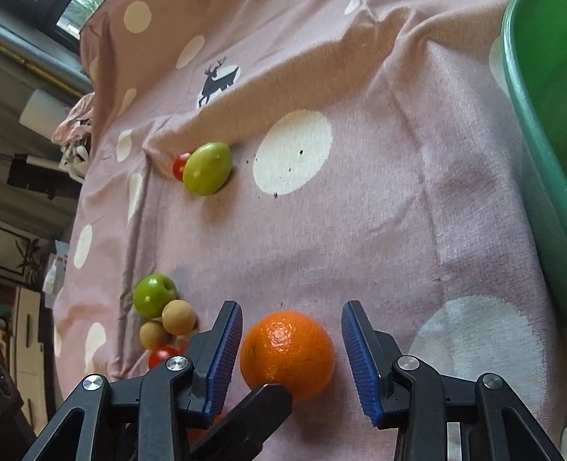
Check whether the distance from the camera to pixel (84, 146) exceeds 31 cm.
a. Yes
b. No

a

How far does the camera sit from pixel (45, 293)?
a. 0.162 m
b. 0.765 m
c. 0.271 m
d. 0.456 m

b

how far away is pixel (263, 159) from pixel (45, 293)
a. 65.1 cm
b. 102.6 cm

b

